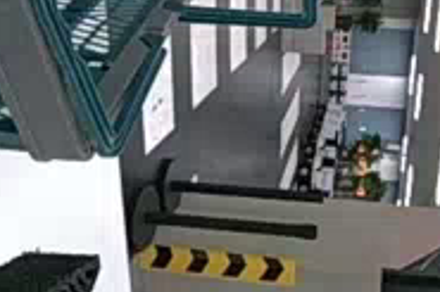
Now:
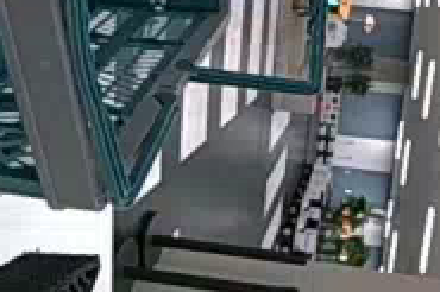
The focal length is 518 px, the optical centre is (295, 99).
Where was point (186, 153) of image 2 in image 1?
[198, 99]
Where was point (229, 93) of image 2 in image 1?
[237, 38]
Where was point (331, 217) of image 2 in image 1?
[347, 155]
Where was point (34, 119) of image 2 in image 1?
[4, 73]
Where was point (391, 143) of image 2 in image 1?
[403, 79]
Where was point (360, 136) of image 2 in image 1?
[372, 74]
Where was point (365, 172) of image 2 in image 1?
[378, 109]
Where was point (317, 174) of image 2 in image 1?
[331, 114]
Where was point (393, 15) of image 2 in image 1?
out of view
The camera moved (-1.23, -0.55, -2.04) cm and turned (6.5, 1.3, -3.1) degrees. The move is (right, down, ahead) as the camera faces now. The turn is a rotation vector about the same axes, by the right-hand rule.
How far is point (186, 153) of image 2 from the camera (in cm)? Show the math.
In image 1: (198, 99)
Lens distortion: small
With the camera's turn undone = (198, 99) rotated by (-6.5, -1.3, 3.1) degrees = (184, 152)
Parallax in x = 184 - 186 = -2 px, too small to triangulate
Depth ~ 338.6 cm
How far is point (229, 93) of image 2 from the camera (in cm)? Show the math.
In image 1: (237, 38)
Lens distortion: small
With the camera's turn undone = (237, 38) rotated by (-6.5, -1.3, 3.1) degrees = (227, 94)
Parallax in x = 227 - 229 = -2 px, too small to triangulate
Depth ~ 430.7 cm
